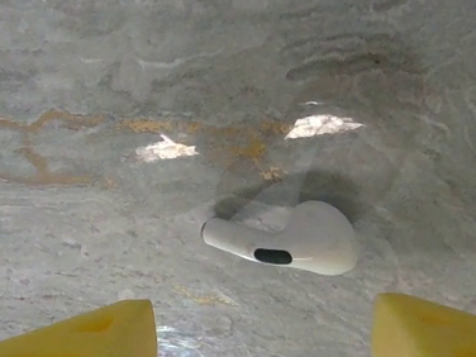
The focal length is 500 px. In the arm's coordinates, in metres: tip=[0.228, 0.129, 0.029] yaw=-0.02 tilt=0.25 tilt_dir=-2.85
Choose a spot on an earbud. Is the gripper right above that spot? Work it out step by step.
Earbud: pixel (317, 241)
Spot straight below the gripper: (284, 248)
Offset right in the picture ≈ 0.009 m
Offset up in the picture ≈ 0.014 m
Picture right, in the arm's axes = (cos(yaw), sin(yaw)) = (cos(-0.02), sin(-0.02)) = (1.000, -0.020)
Picture up, in the arm's axes = (-sin(yaw), cos(yaw)) = (0.020, 1.000)
Move = offset right × picture right + offset up × picture up = 0.009 × (1.000, -0.020) + 0.014 × (0.020, 1.000) = (0.009, 0.014) m
Goal = tip + move = (0.228, 0.129) + (0.009, 0.014) = (0.237, 0.143) m
Distance to move = √(0.009² + 0.014²) = 0.017 m
Lined up (within 0.02 m)? 0.017 < 0.02, so yes
